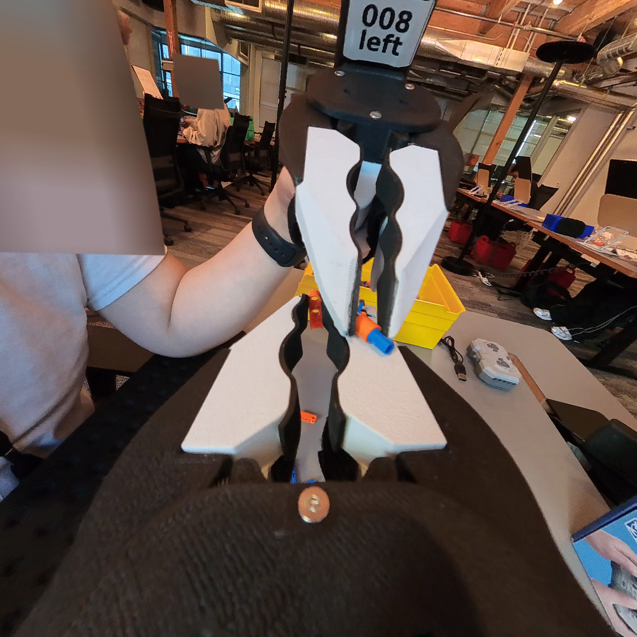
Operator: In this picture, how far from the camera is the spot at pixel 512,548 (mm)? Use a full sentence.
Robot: The spot at pixel 512,548 lies at roughly 47 millimeters from the camera.
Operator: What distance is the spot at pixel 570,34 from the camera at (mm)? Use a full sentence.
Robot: The z-distance from the camera to the spot at pixel 570,34 is 4272 millimeters.
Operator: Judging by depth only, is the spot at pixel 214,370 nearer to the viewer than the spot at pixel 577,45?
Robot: Yes.
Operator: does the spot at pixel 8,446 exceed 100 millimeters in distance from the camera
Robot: Yes.
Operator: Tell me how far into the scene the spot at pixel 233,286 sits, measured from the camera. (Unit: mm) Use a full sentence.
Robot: In camera coordinates, the spot at pixel 233,286 has a depth of 284 millimeters.
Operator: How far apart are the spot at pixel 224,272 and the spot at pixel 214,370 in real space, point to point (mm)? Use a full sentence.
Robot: Between the spot at pixel 224,272 and the spot at pixel 214,370, the distance is 219 millimeters.
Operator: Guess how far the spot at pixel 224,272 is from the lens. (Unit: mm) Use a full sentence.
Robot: The distance between the lens and the spot at pixel 224,272 is 283 millimeters.
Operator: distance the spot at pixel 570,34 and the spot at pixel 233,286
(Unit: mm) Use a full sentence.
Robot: The straight-line distance between the spot at pixel 570,34 and the spot at pixel 233,286 is 7296 millimeters.
